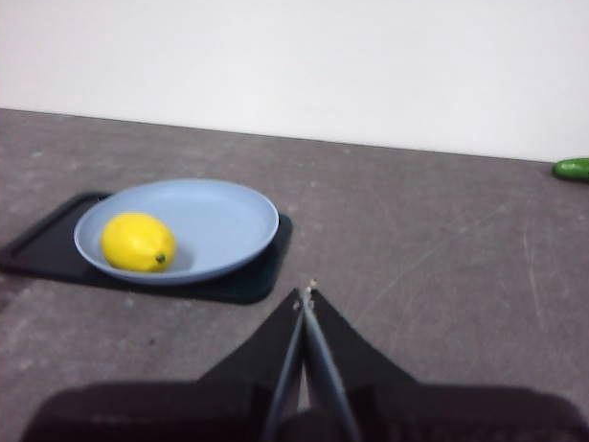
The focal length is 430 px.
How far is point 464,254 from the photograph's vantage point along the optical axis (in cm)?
47.1

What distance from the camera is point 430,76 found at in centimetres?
70.5

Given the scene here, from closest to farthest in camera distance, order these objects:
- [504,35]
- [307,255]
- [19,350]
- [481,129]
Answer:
[19,350] → [307,255] → [504,35] → [481,129]

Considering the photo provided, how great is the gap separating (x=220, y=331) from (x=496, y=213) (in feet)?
1.289

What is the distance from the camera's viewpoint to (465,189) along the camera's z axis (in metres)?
0.621

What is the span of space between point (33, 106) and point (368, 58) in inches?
25.04

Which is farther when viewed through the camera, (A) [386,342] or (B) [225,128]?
(B) [225,128]

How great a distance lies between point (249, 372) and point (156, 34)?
0.779m

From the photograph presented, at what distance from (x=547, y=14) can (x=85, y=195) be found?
0.701 meters

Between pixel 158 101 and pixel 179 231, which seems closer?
pixel 179 231

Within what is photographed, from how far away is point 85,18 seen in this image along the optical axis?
0.748m

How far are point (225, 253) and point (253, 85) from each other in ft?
1.368

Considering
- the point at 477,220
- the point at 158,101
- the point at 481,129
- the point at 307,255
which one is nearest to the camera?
the point at 307,255

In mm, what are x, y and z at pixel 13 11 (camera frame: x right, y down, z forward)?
(-492, -368, 761)

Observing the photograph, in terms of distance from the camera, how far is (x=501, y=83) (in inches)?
27.28

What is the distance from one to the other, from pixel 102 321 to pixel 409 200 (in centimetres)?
39.6

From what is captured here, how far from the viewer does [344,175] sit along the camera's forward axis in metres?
0.645

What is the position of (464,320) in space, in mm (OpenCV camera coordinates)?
(151, 88, 380)

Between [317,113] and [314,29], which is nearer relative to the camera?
[314,29]

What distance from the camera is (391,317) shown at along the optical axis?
15.01 inches

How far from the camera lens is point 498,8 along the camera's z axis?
64.5cm

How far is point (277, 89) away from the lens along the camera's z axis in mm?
753

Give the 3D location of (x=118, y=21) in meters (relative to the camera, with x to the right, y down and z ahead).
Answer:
(-0.300, -0.340, 0.742)
